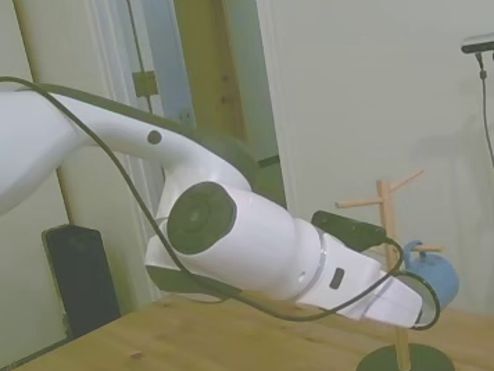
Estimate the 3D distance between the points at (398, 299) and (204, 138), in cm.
26.2
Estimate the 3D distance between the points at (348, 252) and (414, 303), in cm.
9.4
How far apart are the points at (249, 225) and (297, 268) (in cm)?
8.0
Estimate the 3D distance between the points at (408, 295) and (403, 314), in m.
0.02
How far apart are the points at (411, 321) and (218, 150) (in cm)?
27.3
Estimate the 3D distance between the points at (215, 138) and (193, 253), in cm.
15.5
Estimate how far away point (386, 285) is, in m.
0.55
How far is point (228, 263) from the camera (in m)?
0.47
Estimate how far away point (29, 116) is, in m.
0.44
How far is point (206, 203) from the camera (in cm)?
47.5
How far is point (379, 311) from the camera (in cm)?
54.6
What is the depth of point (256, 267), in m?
0.49
